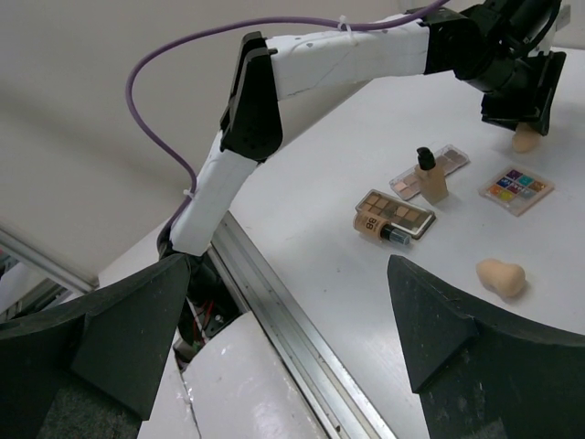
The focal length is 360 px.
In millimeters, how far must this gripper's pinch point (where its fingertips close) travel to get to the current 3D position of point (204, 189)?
350

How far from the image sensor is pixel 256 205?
774mm

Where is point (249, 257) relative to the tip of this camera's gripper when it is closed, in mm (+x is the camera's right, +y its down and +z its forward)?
(-92, 58, 532)

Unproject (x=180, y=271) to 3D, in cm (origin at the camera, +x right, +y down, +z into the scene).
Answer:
(-4.7, 2.1, 14.1)

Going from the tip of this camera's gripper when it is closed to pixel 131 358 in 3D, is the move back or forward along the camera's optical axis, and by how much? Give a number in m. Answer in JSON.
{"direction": "back", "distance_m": 0.049}

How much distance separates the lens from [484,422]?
74 mm

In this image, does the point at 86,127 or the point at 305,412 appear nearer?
the point at 305,412

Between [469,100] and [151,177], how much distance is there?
690 mm

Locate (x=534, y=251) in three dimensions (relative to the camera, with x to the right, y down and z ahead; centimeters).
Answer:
(30.1, 4.5, 45.8)

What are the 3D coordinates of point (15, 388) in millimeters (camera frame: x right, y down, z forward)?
(-49, 29, 61)

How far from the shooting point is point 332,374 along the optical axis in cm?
47.1

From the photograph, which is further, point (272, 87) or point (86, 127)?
point (86, 127)

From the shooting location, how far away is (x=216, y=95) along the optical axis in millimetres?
780

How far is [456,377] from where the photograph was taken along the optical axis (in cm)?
8.4

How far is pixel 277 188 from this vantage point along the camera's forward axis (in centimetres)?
77.9

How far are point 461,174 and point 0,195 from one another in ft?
2.755

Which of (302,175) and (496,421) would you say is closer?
(496,421)

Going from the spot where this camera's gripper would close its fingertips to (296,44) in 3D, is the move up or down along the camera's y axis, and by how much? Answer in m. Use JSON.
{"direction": "up", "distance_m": 0.203}

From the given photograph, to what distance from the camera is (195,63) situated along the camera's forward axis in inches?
29.15

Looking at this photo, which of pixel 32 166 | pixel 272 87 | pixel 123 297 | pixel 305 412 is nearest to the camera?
pixel 123 297

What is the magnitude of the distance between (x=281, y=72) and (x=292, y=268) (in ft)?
1.101

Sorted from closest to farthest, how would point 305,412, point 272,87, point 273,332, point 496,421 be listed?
point 496,421 < point 272,87 < point 305,412 < point 273,332

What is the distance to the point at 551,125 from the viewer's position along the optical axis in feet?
1.884

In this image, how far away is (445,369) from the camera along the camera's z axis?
0.299 ft

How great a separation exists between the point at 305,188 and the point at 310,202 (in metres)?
0.044

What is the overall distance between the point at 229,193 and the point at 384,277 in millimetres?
254

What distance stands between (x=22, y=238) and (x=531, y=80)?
0.939 metres
